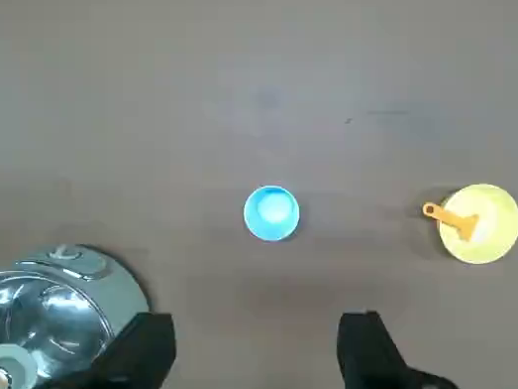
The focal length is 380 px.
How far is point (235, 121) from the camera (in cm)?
59.6
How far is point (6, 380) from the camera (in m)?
0.452
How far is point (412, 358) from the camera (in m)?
0.634
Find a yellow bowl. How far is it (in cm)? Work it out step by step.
Location: (495, 235)
Endpoints: (462, 188), (497, 258)
Span in the image = √((497 − 462)² + (258 − 188)²) = 78 px
True span ≈ 11.6 cm
Depth = focal length × true span ÷ span in the image = 380 × 11.6 ÷ 78 = 56.5 cm
